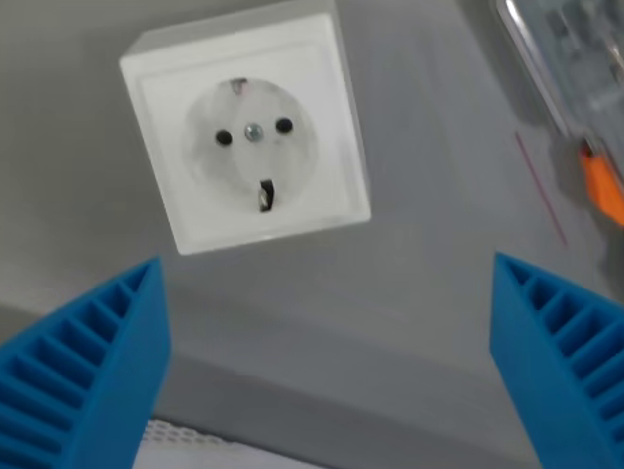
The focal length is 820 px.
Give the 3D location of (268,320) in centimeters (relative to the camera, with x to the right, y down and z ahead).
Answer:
(-1.7, 3.3, 31.5)

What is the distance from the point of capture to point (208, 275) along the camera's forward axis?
1.014ft

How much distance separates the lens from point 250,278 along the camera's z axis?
1.014ft

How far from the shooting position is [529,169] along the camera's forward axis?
0.954 feet

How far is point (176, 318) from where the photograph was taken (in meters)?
0.316

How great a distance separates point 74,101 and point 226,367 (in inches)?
4.52

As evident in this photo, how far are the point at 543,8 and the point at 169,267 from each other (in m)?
0.157

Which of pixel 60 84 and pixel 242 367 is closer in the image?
pixel 60 84

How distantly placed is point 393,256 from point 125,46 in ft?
0.389

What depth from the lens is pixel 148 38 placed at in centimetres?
26.2

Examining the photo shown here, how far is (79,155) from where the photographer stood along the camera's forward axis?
294 mm

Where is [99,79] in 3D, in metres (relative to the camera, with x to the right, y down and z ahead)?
(-0.072, -0.052, 0.283)

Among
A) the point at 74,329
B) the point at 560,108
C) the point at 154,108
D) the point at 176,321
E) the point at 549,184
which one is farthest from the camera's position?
the point at 176,321

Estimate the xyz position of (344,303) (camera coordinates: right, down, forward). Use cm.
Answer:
(1.2, 2.6, 31.2)

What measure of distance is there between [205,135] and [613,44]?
13.0 centimetres

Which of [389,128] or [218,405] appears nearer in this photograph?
[389,128]

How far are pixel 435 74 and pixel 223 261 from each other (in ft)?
0.335

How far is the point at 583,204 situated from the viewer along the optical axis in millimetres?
295

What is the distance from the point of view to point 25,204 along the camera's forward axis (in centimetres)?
30.1

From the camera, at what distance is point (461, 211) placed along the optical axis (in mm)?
297

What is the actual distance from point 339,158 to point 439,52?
6.4cm

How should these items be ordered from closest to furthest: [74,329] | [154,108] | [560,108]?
1. [74,329]
2. [154,108]
3. [560,108]

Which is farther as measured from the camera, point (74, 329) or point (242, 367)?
point (242, 367)
